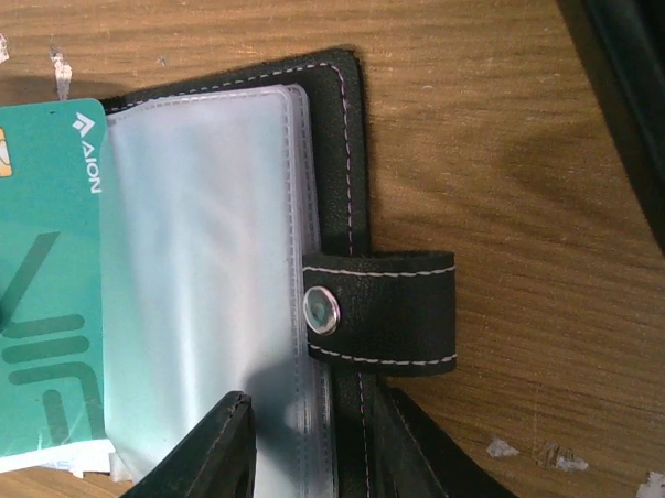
Q: If the teal card at 31,386 and the metal snap stud are sorted by x with reverse=False, which ends up last, the teal card at 31,386 or the metal snap stud?
A: the metal snap stud
Q: If a push sent the teal card at 31,386 sliding away from the metal snap stud, which direction would it head from the camera's viewpoint, right or left?
A: left
Q: If the robot collected items in top-down order as shown in the photo, which of the teal card at 31,386 or the metal snap stud would be collected earlier?
A: the metal snap stud
Q: With scissors working down from the picture's top, which of the metal snap stud or the teal card at 31,386 do they reach first?
A: the metal snap stud
